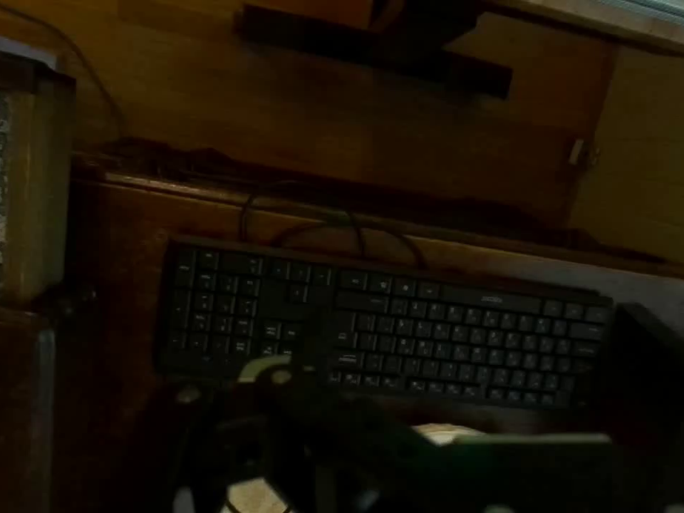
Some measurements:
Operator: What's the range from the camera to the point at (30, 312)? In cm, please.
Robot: It's about 41.1 centimeters away.
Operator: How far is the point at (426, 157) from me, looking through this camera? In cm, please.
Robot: Somewhere near 134.6 centimeters.
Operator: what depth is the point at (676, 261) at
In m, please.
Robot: About 1.013 meters from the camera.
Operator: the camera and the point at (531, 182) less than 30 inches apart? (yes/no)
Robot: no
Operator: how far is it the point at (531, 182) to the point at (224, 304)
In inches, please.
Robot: 44.2 inches or so.
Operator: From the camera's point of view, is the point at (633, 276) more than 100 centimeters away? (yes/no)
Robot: no
